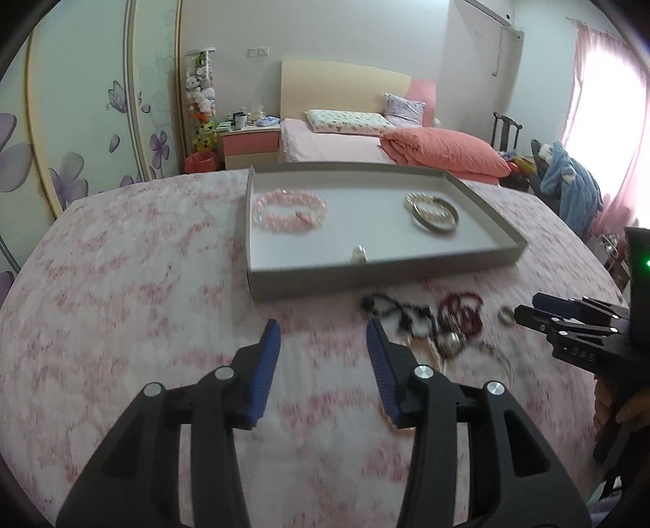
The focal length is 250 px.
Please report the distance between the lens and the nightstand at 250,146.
roughly 1.70m
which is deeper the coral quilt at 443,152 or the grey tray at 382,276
the coral quilt
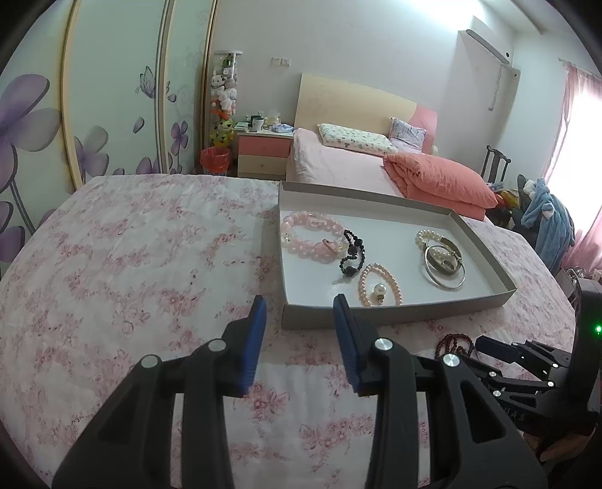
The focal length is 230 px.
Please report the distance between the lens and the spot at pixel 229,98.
roughly 1.60m
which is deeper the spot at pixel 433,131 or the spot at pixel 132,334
the spot at pixel 433,131
